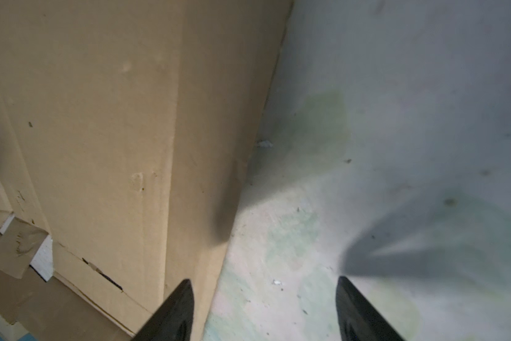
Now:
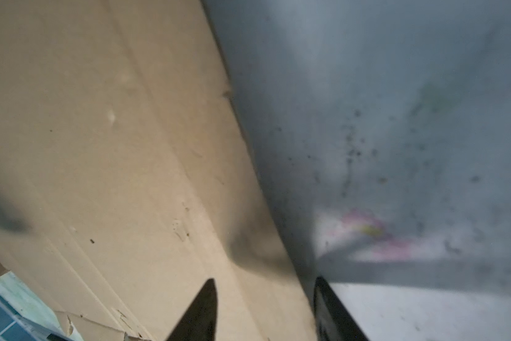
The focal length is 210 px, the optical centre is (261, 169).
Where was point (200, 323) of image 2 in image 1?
on the gripper
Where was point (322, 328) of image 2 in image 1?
on the gripper
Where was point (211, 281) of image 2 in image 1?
on the gripper
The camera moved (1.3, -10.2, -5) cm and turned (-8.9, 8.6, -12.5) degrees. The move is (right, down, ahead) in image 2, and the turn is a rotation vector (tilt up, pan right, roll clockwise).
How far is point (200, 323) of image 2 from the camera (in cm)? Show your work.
In image 1: it moves with the camera, so can't triangulate
Estimated depth ≈ 7.0 cm
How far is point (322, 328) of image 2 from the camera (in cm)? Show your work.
In image 1: it moves with the camera, so can't triangulate
Estimated depth ≈ 8.2 cm
